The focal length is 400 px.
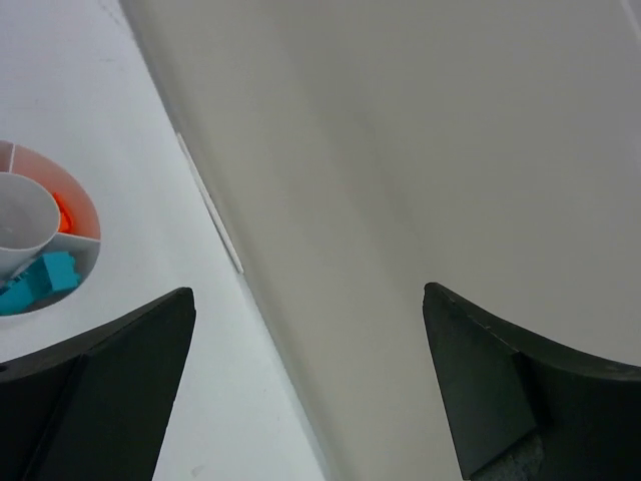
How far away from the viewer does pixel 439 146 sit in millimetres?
446

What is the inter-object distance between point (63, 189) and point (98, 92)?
0.222 m

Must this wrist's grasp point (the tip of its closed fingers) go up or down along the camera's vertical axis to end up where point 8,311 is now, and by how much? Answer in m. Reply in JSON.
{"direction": "down", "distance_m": 0.033}

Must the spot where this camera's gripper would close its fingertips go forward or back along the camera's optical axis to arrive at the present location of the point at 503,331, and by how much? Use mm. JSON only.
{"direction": "back", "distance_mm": 54}

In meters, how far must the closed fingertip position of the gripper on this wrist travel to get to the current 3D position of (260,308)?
0.488

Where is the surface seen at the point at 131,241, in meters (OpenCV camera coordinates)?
(-0.234, -0.003, 0.483)

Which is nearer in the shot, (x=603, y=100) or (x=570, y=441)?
(x=570, y=441)

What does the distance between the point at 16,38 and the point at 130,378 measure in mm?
540

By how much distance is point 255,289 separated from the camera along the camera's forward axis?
62.3 centimetres

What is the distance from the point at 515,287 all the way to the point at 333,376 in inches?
11.55

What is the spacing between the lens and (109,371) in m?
0.090

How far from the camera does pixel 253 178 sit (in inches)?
22.93

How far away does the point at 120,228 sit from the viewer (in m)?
0.476

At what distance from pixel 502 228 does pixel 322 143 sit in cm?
24.3

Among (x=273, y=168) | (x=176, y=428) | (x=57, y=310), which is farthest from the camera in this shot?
(x=273, y=168)

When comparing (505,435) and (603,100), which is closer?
(505,435)

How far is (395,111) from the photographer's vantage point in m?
0.461

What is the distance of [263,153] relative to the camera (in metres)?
0.565

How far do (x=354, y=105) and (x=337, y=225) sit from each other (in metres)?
0.154

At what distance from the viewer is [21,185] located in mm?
301

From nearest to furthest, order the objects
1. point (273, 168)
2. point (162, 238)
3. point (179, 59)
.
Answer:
1. point (162, 238)
2. point (273, 168)
3. point (179, 59)

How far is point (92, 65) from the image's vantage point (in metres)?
0.522

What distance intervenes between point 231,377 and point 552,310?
1.316ft

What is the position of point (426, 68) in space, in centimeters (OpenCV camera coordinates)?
(11.4, -19.3, 43.4)

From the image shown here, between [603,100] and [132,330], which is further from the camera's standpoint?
[603,100]

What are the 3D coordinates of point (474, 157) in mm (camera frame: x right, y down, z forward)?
(166, -93, 431)

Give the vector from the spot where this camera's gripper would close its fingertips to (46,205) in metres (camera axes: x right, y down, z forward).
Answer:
(-0.214, -0.049, 0.162)
